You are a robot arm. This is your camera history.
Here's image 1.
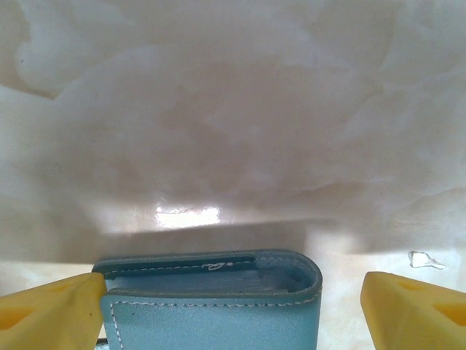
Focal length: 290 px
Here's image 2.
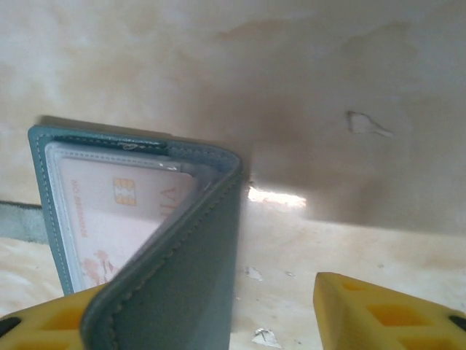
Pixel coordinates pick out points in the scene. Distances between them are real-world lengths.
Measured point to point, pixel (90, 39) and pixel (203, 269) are 0.088 metres apart.
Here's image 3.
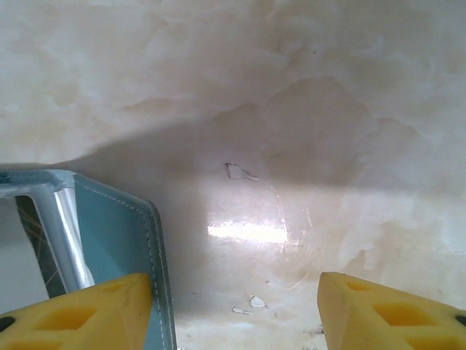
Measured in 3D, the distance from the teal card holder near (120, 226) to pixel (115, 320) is 0.057 metres.
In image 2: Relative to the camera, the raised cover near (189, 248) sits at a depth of 0.077 metres.
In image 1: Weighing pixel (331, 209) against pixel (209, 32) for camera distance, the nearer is pixel (209, 32).
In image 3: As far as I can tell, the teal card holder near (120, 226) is 0.120 metres from the camera.
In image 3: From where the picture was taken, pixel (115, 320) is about 0.068 metres away.
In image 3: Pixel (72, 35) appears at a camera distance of 0.115 metres.
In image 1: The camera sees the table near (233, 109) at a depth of 0.084 metres.
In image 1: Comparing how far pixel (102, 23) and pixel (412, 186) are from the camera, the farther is pixel (412, 186).
